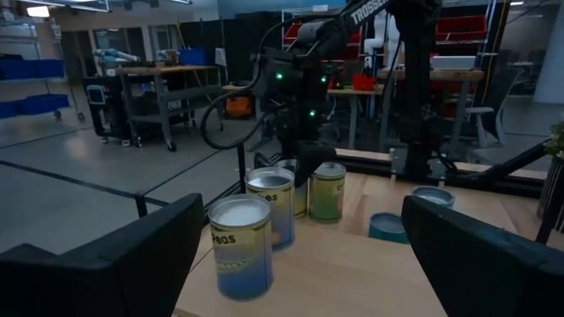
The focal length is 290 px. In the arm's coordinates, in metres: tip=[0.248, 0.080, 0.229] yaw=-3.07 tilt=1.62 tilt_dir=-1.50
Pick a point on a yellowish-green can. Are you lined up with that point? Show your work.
Yellowish-green can: at (328, 177)
Where the gripper would land if lowered straight down: below the image
Offset right in the image ≈ 0.066 m
Offset up in the image ≈ 0.380 m
Image right, in the arm's axes = (cos(yaw), sin(yaw)) = (cos(-3.07), sin(-3.07)) = (-0.997, -0.072)
Image up, in the arm's axes = (-sin(yaw), cos(yaw)) = (0.072, -0.997)
Move = offset right × image right + offset up × image up = 0.066 × (-0.997, -0.072) + 0.380 × (0.072, -0.997) = (-0.038, -0.384) m
Goal = tip + move = (0.248, 0.080) + (-0.038, -0.384) = (0.210, -0.304) m
Distance to move = √((-0.038)² + (-0.384)²) = 0.386 m
Lined up (within 0.02 m)? 0.386 ≥ 0.02, so no
